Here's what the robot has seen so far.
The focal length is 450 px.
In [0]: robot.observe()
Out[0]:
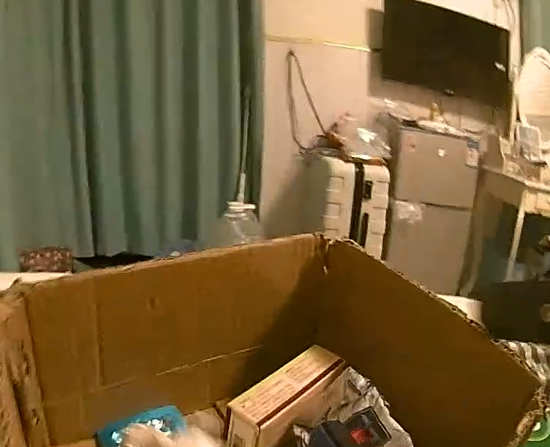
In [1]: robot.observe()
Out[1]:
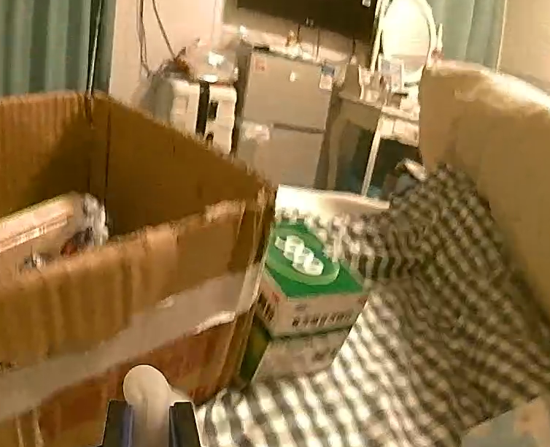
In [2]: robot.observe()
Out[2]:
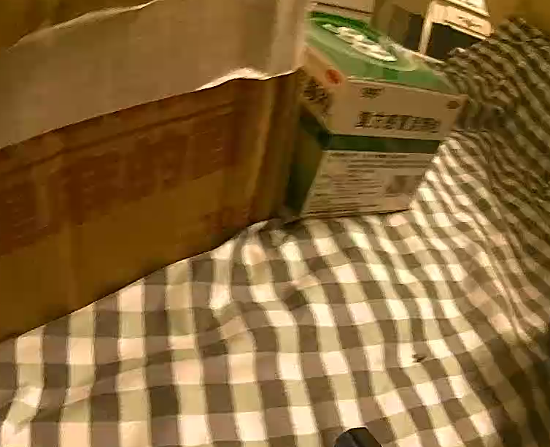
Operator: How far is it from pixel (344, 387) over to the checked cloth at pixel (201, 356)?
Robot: 0.05 m
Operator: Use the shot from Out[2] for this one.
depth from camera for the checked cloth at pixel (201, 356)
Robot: 0.14 m
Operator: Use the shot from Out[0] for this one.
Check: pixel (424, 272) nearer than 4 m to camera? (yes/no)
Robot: Yes
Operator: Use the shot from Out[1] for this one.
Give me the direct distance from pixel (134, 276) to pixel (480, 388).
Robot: 0.32 m
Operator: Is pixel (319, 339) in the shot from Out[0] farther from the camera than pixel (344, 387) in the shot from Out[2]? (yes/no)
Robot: Yes
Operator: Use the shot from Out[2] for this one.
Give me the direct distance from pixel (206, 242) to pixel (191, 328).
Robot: 0.04 m
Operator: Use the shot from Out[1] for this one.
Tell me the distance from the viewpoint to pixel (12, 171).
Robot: 0.30 m
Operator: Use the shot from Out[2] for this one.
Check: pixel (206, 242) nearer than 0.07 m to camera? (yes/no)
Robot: No
